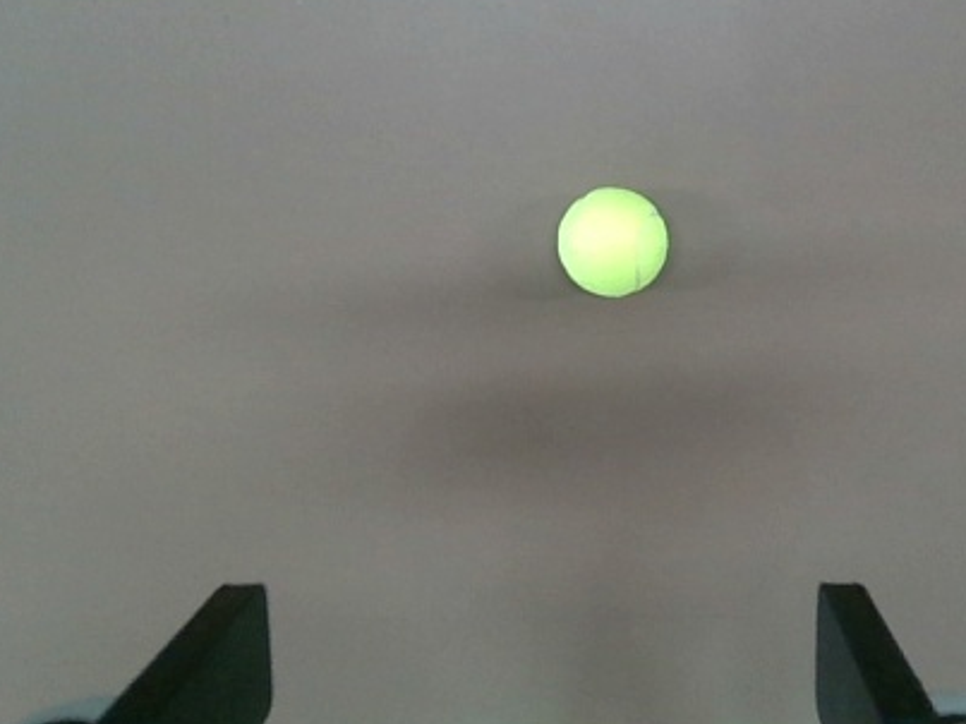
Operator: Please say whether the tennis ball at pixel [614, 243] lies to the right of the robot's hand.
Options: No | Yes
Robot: Yes
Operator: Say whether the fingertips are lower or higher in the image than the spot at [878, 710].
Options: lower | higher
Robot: higher
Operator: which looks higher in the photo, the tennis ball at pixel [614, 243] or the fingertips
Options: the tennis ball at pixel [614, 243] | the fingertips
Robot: the tennis ball at pixel [614, 243]
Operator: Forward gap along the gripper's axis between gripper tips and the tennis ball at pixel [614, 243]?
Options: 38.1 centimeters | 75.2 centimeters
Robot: 38.1 centimeters
